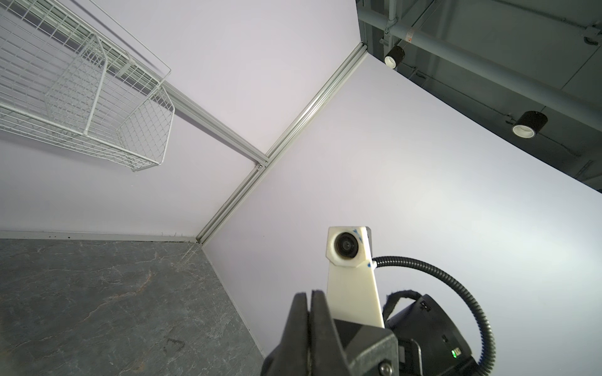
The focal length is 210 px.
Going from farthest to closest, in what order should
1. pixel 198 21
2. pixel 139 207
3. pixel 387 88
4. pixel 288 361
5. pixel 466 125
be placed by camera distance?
pixel 387 88 → pixel 466 125 → pixel 139 207 → pixel 198 21 → pixel 288 361

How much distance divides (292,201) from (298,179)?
0.078 m

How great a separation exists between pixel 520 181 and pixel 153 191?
3.324 ft

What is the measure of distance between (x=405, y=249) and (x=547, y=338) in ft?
1.115

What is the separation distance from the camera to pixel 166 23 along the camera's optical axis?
1.242 feet

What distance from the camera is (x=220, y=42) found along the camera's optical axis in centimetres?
46.1

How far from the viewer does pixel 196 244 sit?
2.573 ft

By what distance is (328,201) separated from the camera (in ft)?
2.388

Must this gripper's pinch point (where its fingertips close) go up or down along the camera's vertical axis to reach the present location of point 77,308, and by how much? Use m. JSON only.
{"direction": "down", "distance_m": 0.164}

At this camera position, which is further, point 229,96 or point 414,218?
point 414,218

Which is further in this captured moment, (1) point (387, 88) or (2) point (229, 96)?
(1) point (387, 88)

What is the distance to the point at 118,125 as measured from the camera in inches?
16.95

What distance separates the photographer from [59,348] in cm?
33.9

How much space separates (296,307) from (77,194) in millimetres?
633

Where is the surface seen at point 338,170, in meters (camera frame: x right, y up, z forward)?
(0.117, 0.047, 0.742)

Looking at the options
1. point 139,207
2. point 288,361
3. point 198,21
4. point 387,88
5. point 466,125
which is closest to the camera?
point 288,361

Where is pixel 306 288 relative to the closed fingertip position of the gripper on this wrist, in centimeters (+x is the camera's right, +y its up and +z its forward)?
(0.5, -26.2, 59.0)

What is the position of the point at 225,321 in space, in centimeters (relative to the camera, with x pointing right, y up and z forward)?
(-23.2, -37.6, 62.0)

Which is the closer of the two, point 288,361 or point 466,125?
point 288,361

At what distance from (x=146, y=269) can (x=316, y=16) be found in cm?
79.3

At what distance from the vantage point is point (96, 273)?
18.13 inches

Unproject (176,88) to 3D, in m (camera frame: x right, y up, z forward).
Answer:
(-0.276, 0.195, 0.456)

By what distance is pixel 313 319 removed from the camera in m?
0.076

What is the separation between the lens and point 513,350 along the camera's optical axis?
0.507m

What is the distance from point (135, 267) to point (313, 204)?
0.522 m

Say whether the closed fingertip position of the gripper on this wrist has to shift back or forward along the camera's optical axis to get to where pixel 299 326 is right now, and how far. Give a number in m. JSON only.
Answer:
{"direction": "back", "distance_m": 0.023}

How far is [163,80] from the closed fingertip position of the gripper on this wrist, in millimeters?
488
